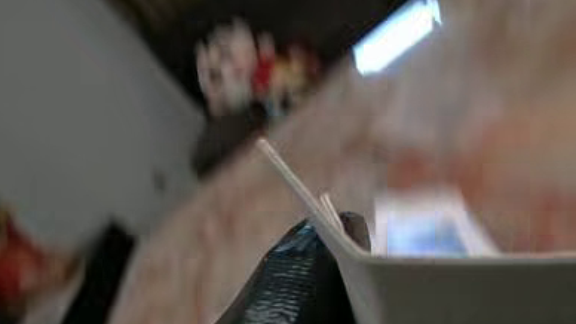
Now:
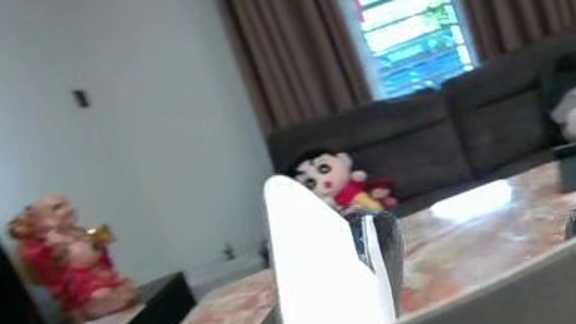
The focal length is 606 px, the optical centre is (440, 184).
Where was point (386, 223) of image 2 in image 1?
on the gripper
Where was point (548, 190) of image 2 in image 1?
out of view
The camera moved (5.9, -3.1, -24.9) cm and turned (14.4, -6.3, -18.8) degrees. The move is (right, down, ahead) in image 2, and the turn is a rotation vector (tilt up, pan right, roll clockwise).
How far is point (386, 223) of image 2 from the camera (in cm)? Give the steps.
Match in image 1: it moves with the camera, so can't triangulate
Estimated depth ≈ 8.4 cm
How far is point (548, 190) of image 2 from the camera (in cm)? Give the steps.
Match in image 1: out of view, so can't triangulate
Estimated depth ≈ 93.9 cm
